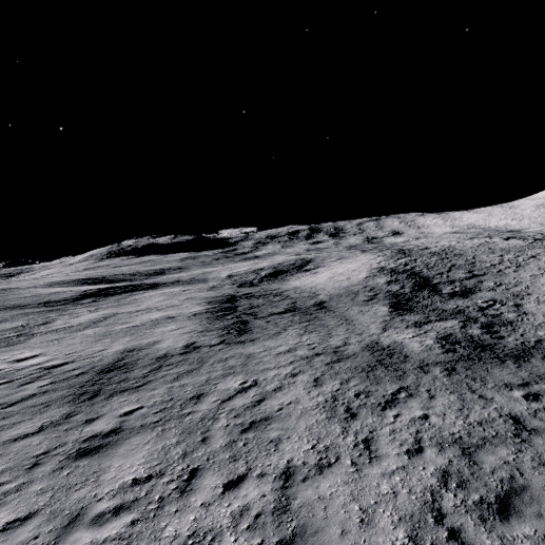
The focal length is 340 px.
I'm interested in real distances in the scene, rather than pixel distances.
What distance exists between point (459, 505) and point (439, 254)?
4418cm

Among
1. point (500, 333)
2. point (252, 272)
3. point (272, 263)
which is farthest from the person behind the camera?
point (272, 263)

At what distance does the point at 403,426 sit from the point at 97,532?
7.17 m

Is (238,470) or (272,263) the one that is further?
(272,263)

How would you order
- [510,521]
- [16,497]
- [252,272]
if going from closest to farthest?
[510,521] < [16,497] < [252,272]

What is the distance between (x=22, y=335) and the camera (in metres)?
22.6

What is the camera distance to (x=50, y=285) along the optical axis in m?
62.1

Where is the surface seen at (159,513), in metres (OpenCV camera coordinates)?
(-2.15, 4.61, 6.21)

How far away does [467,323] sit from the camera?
64.1 ft

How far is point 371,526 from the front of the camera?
220 inches

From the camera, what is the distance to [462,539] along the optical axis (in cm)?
525

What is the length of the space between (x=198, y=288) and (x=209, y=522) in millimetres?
35807

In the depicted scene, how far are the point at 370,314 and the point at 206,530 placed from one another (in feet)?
61.2

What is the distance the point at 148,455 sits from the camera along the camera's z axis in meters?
8.14

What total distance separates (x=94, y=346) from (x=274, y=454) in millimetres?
14818

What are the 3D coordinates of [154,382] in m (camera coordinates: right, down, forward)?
(-4.62, 4.33, 12.99)

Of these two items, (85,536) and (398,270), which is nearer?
(85,536)

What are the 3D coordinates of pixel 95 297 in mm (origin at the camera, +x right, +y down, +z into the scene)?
(-20492, 3071, 38859)

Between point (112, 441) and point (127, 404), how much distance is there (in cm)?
231

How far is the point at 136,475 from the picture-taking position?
24.2ft

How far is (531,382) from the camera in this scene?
10.9 m

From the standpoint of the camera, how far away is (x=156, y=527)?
232 inches

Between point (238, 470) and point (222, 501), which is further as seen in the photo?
point (238, 470)
